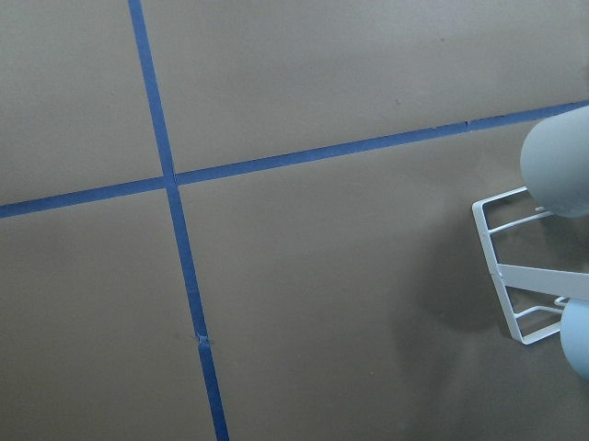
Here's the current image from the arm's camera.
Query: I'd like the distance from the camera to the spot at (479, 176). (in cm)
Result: 38.8 cm
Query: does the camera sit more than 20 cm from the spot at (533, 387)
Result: Yes
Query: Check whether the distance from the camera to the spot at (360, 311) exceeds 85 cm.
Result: No
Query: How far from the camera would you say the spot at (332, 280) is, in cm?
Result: 36.9 cm
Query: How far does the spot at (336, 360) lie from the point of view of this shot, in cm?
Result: 36.7 cm
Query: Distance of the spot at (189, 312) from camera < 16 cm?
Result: No
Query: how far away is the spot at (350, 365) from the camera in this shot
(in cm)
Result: 36.8 cm
